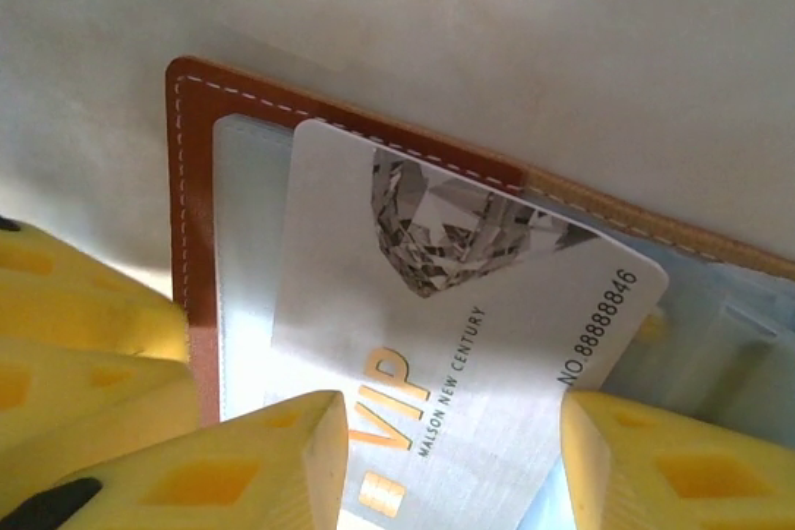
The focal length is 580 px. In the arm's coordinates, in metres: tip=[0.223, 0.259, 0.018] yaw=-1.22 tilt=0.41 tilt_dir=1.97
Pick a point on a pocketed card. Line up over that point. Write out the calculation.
Pocketed card: at (445, 302)
Going straight down, the gripper lands at: (467, 398)
Gap right in the image: about -0.004 m
Gap up in the image: about 0.019 m
Image right, in the arm's axes = (cos(yaw), sin(yaw)) = (cos(-1.22), sin(-1.22)) = (0.344, -0.939)
Image up, in the arm's axes = (-sin(yaw), cos(yaw)) = (0.939, 0.344)
Move = gap right * image right + gap up * image up = -0.004 * (0.344, -0.939) + 0.019 * (0.939, 0.344) = (0.016, 0.010) m
Goal = tip + move = (0.223, 0.259) + (0.016, 0.010) = (0.239, 0.269) m
Length of the move = sqrt(0.016^2 + 0.010^2) = 0.019 m
Lined up before moving (within 0.02 m)? 0.019 < 0.02, so yes
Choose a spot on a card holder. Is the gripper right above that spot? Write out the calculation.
Card holder: at (764, 347)
Going straight down, the gripper lands at: (467, 398)
Gap right in the image: about 0.041 m
Gap up in the image: about 0.021 m
Image right, in the arm's axes = (cos(yaw), sin(yaw)) = (cos(-1.22), sin(-1.22)) = (0.344, -0.939)
Image up, in the arm's axes = (-sin(yaw), cos(yaw)) = (0.939, 0.344)
Move = gap right * image right + gap up * image up = 0.041 * (0.344, -0.939) + 0.021 * (0.939, 0.344) = (0.034, -0.031) m
Goal = tip + move = (0.223, 0.259) + (0.034, -0.031) = (0.257, 0.228) m
Length of the move = sqrt(0.034^2 + (-0.031)^2) = 0.046 m
Lined up (within 0.02 m)? 0.046 >= 0.02, so no
